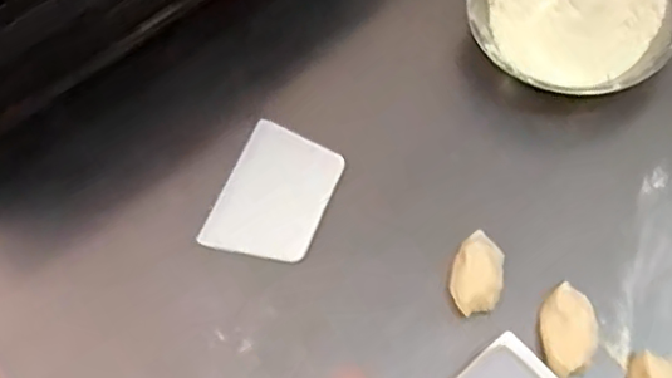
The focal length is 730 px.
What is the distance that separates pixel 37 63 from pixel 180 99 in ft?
0.476

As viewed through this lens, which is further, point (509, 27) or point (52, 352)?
point (509, 27)

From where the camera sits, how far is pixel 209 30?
0.777m

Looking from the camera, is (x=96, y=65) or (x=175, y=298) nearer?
(x=175, y=298)

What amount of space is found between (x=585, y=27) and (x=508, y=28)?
0.237 ft

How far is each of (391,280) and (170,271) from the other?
7.78 inches

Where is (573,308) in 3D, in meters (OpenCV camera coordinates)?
(0.186, 0.093, 0.574)

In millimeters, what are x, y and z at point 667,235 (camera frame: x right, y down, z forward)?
(281, 39, 618)

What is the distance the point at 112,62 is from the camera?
734 millimetres

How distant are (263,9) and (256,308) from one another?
1.112ft

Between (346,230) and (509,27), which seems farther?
(509,27)

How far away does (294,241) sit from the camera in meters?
0.636

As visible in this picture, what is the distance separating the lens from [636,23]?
0.669 m

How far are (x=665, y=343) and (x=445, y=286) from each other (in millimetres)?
178

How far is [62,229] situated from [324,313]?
31.1 cm

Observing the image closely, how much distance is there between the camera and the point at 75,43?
66.0cm

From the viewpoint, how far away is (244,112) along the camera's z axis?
79.4 cm

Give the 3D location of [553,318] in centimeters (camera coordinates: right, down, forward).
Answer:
(17.0, 10.1, 57.5)

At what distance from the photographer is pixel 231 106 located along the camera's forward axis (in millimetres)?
776

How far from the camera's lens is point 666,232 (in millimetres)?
620

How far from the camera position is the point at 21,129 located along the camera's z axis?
700 mm
